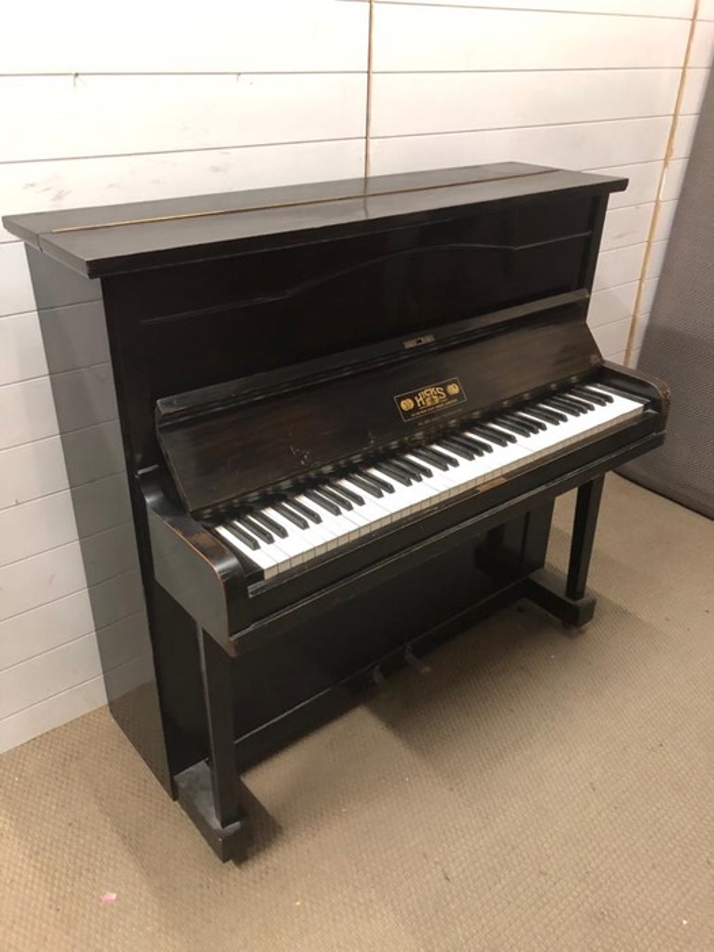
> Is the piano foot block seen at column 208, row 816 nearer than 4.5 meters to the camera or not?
yes
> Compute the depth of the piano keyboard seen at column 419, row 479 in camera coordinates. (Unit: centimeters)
The depth of the piano keyboard seen at column 419, row 479 is 255.3 centimeters.
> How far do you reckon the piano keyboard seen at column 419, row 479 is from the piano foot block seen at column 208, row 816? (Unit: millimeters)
The distance separating the piano keyboard seen at column 419, row 479 and the piano foot block seen at column 208, row 816 is roughly 894 millimeters.
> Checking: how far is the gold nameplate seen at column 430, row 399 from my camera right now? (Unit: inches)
The gold nameplate seen at column 430, row 399 has a depth from the camera of 106.4 inches.
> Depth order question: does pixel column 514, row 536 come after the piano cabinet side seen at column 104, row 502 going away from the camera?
yes
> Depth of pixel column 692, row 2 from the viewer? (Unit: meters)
Measured from the camera, pixel column 692, row 2 is 3.586 meters away.
